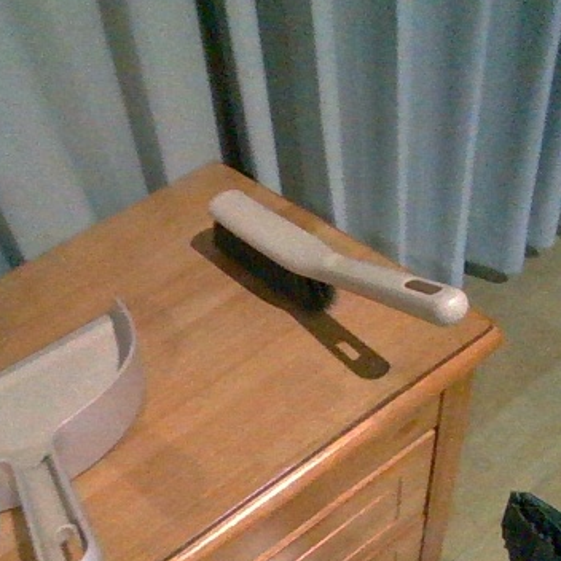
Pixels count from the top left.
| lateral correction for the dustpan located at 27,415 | Left |
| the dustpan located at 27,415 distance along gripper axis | 0.35 meters |
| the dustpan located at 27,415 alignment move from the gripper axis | Left by 0.14 meters and down by 0.22 meters |
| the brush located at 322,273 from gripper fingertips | 0.38 meters |
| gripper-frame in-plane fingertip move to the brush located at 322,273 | Right by 0.09 meters and down by 0.10 meters |
